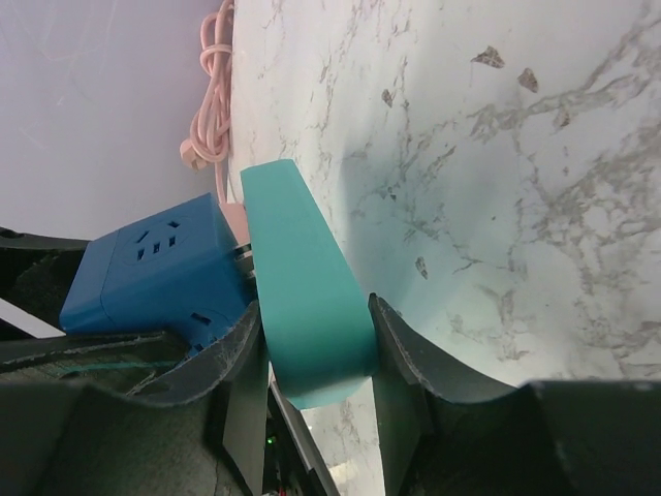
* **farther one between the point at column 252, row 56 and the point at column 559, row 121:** The point at column 252, row 56
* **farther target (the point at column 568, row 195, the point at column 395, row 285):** The point at column 395, row 285
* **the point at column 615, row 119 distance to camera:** 11 centimeters
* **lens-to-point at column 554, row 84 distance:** 12 centimeters
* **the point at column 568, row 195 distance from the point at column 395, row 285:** 10 centimeters
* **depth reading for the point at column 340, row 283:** 12 centimeters
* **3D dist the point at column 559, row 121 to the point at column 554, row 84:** 1 centimeter
